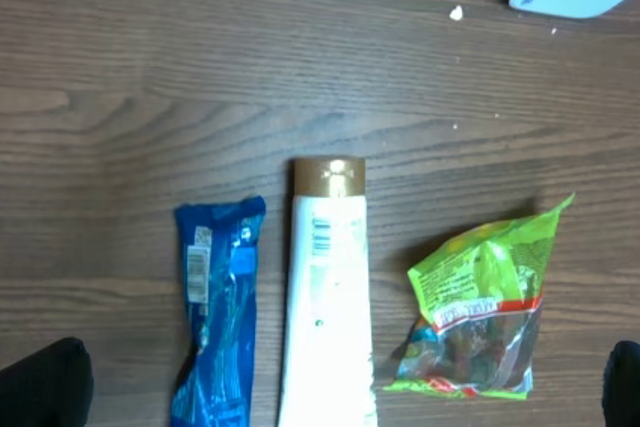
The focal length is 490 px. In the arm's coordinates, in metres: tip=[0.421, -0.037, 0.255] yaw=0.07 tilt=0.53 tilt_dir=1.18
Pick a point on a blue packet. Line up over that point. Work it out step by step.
Blue packet: at (216, 225)
Spot straight below the gripper: (250, 249)
Offset right in the picture ≈ -0.022 m
Offset up in the picture ≈ 0.016 m
Picture right, in the arm's axes = (cos(yaw), sin(yaw)) = (cos(0.07), sin(0.07)) = (0.998, 0.070)
Picture up, in the arm's axes = (-sin(yaw), cos(yaw)) = (-0.070, 0.998)
Move = offset right × picture right + offset up × picture up = -0.022 × (0.998, 0.070) + 0.016 × (-0.070, 0.998) = (-0.023, 0.014) m
Goal = tip + move = (0.421, -0.037) + (-0.023, 0.014) = (0.398, -0.023) m
Distance to move = √((-0.023)² + 0.014²) = 0.027 m
Lined up before moving (within 0.02 m)? 0.027 ≥ 0.02, so no
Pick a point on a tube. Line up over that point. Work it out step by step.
Tube: at (328, 399)
Spot straight below the gripper: (250, 249)
Offset right in the picture ≈ 0.056 m
Offset up in the picture ≈ -0.107 m
Picture right, in the arm's axes = (cos(yaw), sin(yaw)) = (cos(0.07), sin(0.07)) = (0.998, 0.070)
Picture up, in the arm's axes = (-sin(yaw), cos(yaw)) = (-0.070, 0.998)
Move = offset right × picture right + offset up × picture up = 0.056 × (0.998, 0.070) + (-0.107) × (-0.070, 0.998) = (0.063, -0.103) m
Goal = tip + move = (0.421, -0.037) + (0.063, -0.103) = (0.484, -0.140) m
Distance to move = √(0.063² + (-0.103)²) = 0.121 m
Lined up before moving (within 0.02 m)? 0.121 ≥ 0.02, so no
